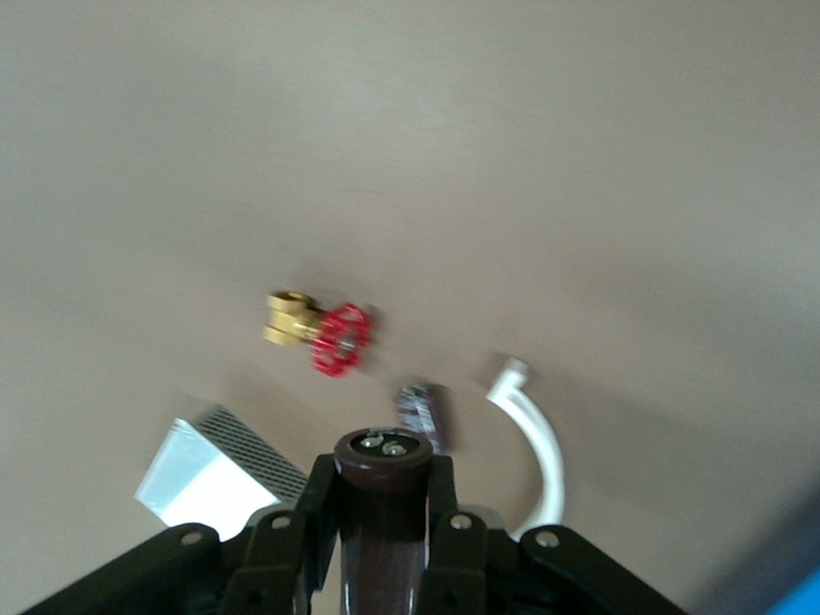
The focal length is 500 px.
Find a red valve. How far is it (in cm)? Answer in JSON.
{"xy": [342, 336], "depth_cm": 32.6}
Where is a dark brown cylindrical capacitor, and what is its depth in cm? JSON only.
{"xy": [382, 464], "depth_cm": 13.8}
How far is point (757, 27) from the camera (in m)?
0.260
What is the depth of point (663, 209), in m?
0.291
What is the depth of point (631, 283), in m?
0.305
